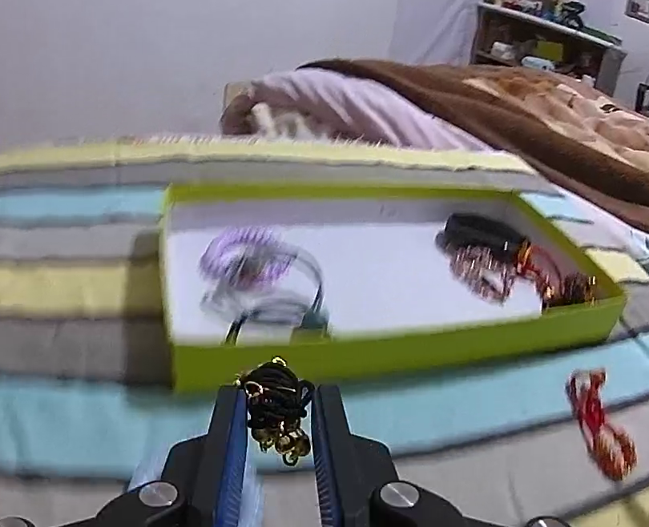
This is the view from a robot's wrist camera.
How much greater is the camera distance to the surface at (x=231, y=51) than to the surface at (x=324, y=223)? 104.7 cm.
Say the depth of the surface at (x=429, y=436). 21.5 cm.
What distance is there between the surface at (x=69, y=283) and the surface at (x=611, y=133)? 119.0 cm.
Depth estimate for the surface at (x=303, y=259), please. 31.8 cm.
I need the actual distance from the surface at (x=429, y=436) to the surface at (x=303, y=259), not the on-screen one. 14.6 cm.
Which is closest to the camera between the surface at (x=69, y=283) and the surface at (x=611, y=133)? The surface at (x=69, y=283).
From the camera, how far is the surface at (x=176, y=138)? 46.2 cm.
